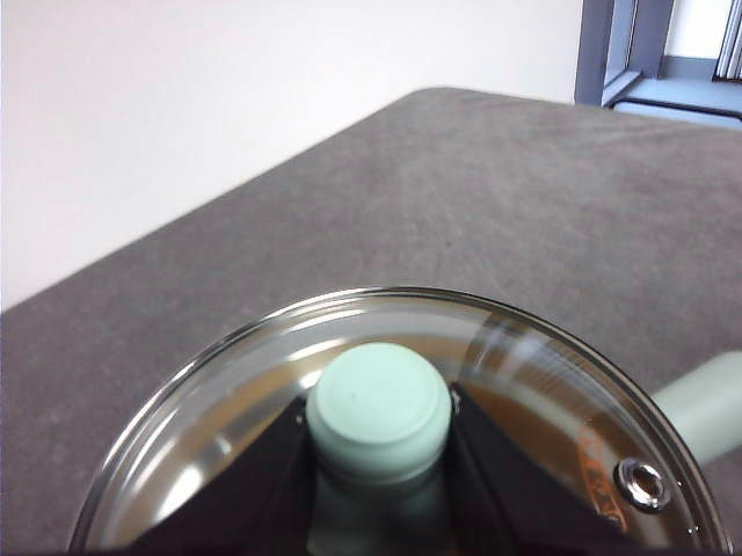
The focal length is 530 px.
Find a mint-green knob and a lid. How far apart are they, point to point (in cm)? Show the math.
Mint-green knob: pixel (379, 402), depth ~ 10.6 cm
Lid: pixel (586, 423), depth ~ 15.1 cm
Offset in the image plane ~ 6.1 cm
Depth offset = 15.1 - 10.6 = 4.5 cm
Total distance = sqrt(offset in the image plane**2 + depth offset**2) = sqrt(6.1**2 + 4.5**2) = 7.6 cm
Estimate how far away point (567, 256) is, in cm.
46.4
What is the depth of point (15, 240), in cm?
47.2
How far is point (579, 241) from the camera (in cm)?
47.9
